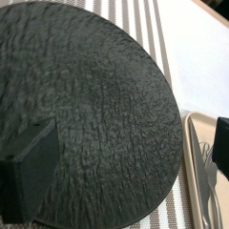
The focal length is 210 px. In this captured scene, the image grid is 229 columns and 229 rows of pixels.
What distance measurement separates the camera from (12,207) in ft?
0.222

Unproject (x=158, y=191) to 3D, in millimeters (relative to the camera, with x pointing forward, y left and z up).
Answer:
(182, -39, -68)

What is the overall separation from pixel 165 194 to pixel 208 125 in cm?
15.5

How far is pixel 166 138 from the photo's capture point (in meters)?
0.218

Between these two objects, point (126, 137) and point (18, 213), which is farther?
point (126, 137)

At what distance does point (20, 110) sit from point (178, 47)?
289mm

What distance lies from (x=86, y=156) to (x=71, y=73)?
79mm

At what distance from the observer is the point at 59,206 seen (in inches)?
5.38

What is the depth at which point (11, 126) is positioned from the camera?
14.5 cm

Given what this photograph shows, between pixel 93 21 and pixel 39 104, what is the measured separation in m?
0.116

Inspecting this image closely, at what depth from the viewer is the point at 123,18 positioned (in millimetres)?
296

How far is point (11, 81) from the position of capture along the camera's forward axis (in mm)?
158

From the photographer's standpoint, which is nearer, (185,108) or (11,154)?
(11,154)

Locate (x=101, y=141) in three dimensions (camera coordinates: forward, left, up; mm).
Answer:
(185, 11, -24)

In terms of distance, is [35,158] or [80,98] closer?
[35,158]

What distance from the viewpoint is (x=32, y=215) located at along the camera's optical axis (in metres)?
0.072

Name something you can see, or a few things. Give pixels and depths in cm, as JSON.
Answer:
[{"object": "fork", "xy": [212, 175], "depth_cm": 25.5}, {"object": "round black textured plate", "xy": [61, 104], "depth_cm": 17.8}]

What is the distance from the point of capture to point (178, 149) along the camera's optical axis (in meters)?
0.215
